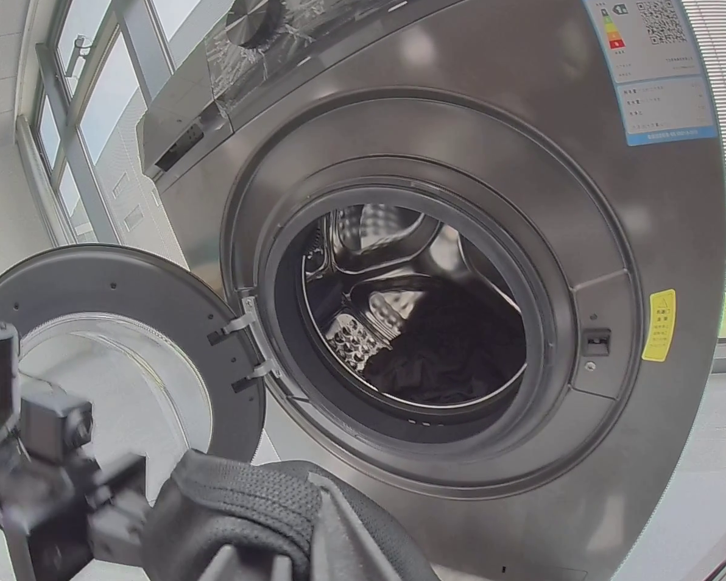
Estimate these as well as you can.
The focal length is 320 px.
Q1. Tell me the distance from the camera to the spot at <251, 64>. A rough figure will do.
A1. Looks like 24 cm.

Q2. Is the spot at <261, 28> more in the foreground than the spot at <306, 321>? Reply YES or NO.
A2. YES

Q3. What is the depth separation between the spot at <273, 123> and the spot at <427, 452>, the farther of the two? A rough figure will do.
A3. Something like 9 cm.

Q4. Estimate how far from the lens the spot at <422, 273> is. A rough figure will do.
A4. Maybe 59 cm.

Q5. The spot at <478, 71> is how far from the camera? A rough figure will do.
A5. It's about 19 cm away.

